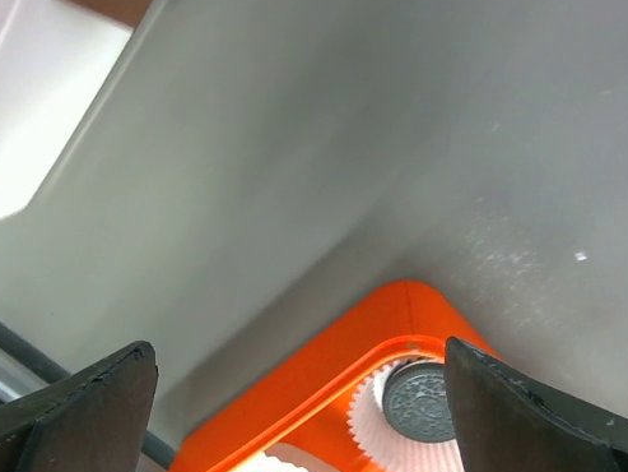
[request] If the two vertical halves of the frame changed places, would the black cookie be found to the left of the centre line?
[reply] yes
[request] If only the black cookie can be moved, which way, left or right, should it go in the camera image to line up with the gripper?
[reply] left
